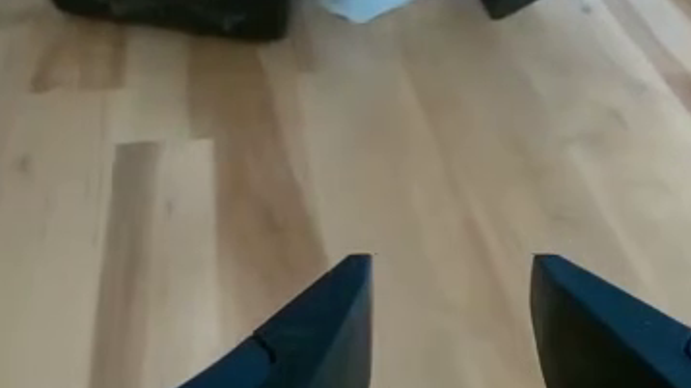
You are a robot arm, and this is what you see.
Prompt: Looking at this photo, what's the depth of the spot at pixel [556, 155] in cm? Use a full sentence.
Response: Measured from the camera, the spot at pixel [556, 155] is 31.3 cm away.

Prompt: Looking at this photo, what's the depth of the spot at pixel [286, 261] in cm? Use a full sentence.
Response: Measured from the camera, the spot at pixel [286, 261] is 26.3 cm away.

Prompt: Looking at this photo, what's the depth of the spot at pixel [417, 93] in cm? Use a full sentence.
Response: Measured from the camera, the spot at pixel [417, 93] is 34.0 cm away.

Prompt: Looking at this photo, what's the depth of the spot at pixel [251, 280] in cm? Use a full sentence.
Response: Measured from the camera, the spot at pixel [251, 280] is 25.5 cm away.

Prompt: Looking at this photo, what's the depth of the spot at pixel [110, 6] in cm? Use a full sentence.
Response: Measured from the camera, the spot at pixel [110, 6] is 35.5 cm away.

